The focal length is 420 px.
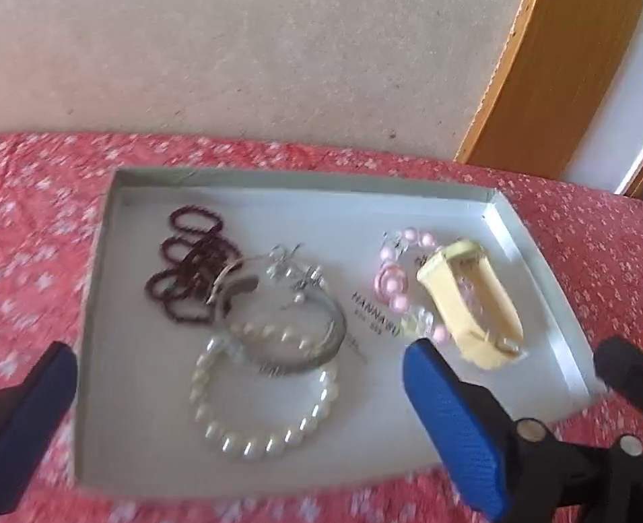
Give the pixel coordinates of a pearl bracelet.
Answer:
[244, 449]

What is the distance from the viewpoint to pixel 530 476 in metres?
0.064

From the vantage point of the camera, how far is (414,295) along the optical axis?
25.9 cm

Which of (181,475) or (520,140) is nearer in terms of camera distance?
(181,475)

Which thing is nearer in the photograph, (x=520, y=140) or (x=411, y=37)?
(x=411, y=37)

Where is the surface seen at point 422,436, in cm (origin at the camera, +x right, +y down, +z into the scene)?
(5.8, 9.3, 20.6)

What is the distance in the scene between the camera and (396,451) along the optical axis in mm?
196

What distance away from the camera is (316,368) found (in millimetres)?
211

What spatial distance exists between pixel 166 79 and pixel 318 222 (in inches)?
6.43

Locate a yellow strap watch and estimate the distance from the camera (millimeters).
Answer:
(459,313), 227 millimeters

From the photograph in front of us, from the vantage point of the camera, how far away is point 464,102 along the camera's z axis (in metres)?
0.362

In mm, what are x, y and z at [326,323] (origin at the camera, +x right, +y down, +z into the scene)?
(3, 35, 233)

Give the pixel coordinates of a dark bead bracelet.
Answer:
(186,266)

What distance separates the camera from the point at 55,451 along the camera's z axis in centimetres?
14.4

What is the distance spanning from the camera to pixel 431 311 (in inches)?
10.06

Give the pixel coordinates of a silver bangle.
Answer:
[297, 360]

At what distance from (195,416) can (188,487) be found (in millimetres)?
35

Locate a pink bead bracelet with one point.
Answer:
[395, 283]

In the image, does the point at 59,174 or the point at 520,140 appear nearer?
the point at 59,174

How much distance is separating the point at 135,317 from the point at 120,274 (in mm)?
30

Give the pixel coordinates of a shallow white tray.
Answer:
(102, 266)

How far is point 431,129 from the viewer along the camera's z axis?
379mm

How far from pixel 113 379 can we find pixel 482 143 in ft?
1.246
